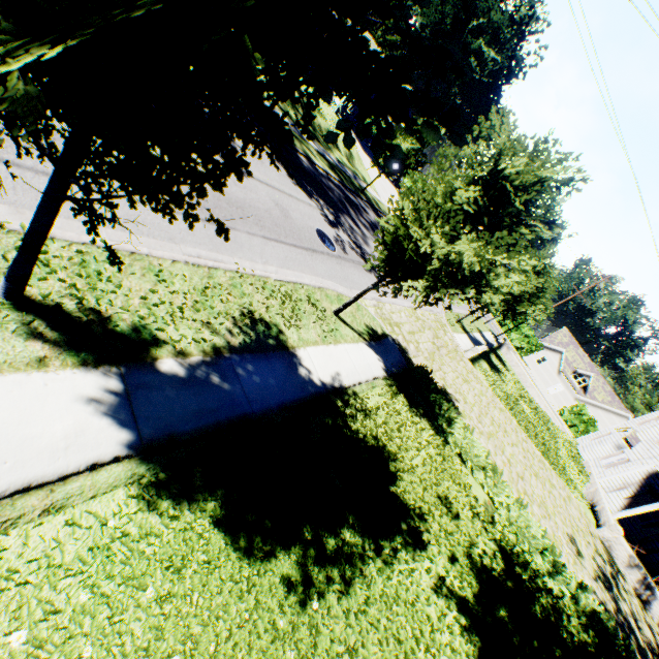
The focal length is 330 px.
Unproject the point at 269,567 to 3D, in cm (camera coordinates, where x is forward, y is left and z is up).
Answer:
(410, 75, -295)

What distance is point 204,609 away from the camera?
3.42 meters

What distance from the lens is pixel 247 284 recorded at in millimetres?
7166

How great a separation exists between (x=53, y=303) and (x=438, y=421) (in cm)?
1013

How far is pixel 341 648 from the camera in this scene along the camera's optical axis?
4.14 metres

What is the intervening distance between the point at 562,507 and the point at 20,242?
2001 cm

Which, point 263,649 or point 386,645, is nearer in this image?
point 263,649

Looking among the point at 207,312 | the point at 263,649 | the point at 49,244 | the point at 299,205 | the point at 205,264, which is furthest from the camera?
the point at 299,205

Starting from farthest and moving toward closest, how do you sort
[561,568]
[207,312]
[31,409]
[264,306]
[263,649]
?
[561,568] > [264,306] > [207,312] > [263,649] > [31,409]

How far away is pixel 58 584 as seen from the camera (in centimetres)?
279

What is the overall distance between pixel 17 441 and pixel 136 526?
1402 mm

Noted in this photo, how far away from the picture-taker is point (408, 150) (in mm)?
20310

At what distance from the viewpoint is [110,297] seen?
4.57m

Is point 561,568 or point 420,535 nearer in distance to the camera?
point 420,535

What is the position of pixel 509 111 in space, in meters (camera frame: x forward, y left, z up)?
(6.59, -3.59, 4.36)

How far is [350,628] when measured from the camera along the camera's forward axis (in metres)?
4.38

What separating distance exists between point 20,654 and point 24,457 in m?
1.48

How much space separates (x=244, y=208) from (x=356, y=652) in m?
9.36

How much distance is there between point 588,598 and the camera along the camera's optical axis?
8.79m

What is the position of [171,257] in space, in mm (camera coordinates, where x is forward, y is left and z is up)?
(5883, 2811, 1282)

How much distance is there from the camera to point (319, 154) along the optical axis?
19742 millimetres

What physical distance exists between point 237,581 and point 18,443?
2674 mm
